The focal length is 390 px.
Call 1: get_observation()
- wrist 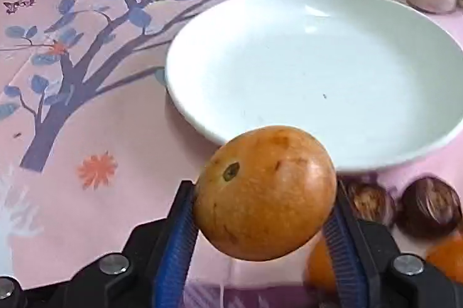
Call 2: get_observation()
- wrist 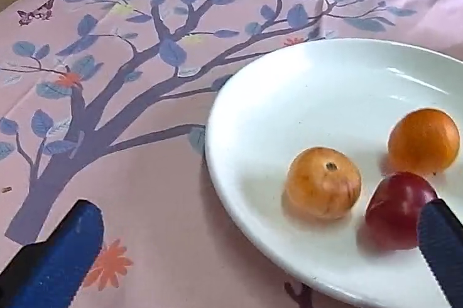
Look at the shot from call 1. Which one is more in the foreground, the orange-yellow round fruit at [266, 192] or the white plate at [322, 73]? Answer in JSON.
{"estimate": "orange-yellow round fruit"}
